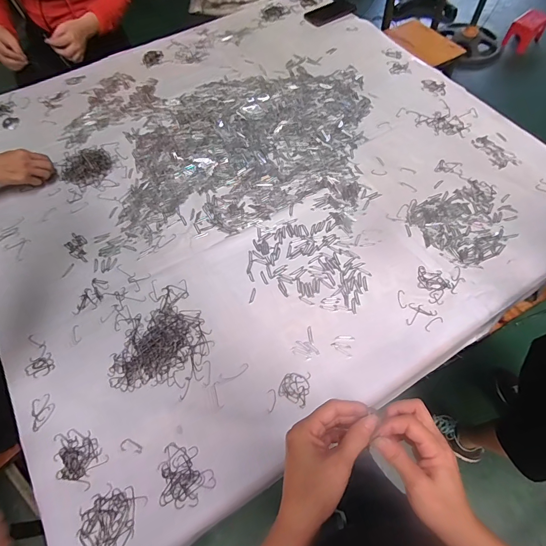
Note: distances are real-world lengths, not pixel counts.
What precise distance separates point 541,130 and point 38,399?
296.8 centimetres

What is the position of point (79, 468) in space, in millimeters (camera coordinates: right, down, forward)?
(-288, 295, 493)

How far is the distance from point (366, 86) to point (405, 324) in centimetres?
69.9

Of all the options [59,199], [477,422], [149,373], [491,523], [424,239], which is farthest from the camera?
[477,422]

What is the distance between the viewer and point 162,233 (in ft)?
2.37

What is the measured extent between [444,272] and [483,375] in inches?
33.43

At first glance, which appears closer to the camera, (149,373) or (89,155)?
(149,373)

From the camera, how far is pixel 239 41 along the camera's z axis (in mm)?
1087

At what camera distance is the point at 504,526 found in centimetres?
97.8

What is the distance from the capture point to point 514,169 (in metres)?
0.75

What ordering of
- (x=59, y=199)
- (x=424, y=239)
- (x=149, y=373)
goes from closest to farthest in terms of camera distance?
(x=149, y=373) → (x=424, y=239) → (x=59, y=199)

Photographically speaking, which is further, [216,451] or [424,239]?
[424,239]

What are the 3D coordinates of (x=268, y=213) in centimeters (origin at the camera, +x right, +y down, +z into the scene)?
(-0.7, -12.4, 72.8)

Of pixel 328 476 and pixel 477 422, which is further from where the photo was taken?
pixel 477 422

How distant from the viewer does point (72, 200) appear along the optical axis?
0.79 metres

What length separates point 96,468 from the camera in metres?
0.49

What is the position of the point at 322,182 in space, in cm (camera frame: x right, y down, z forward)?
(11.6, -20.0, 76.1)

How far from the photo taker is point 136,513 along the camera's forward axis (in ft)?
1.51

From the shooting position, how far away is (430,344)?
54.9cm

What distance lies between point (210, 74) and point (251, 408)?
94.0cm

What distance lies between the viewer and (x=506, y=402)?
1125 mm

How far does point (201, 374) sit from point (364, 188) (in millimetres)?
524

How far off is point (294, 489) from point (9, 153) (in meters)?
0.87
